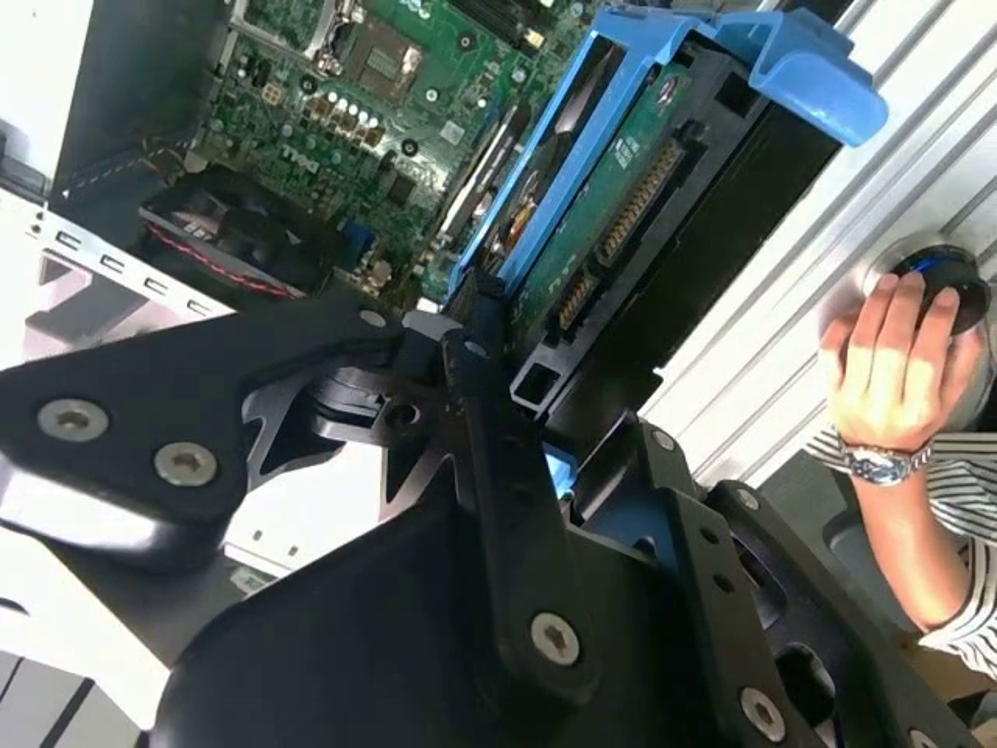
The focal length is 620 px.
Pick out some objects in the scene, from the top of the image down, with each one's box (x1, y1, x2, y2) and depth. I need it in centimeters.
- green motherboard: [195, 0, 601, 307]; 40.6 cm
- silver wristwatch: [840, 439, 933, 486]; 50.9 cm

